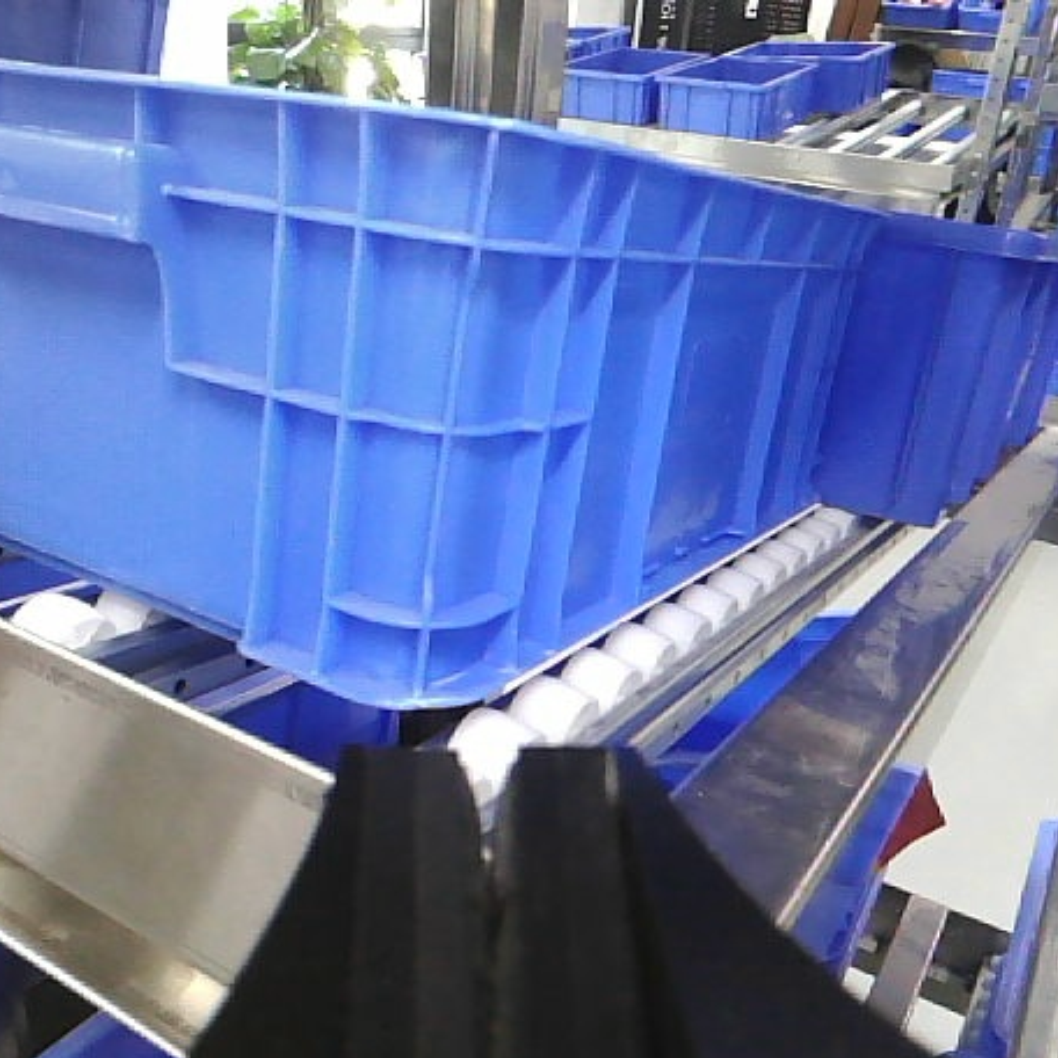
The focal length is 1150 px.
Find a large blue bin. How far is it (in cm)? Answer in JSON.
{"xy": [959, 319], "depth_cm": 63.6}
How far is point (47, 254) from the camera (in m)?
0.367
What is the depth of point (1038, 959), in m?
0.304
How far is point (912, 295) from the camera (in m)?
0.638
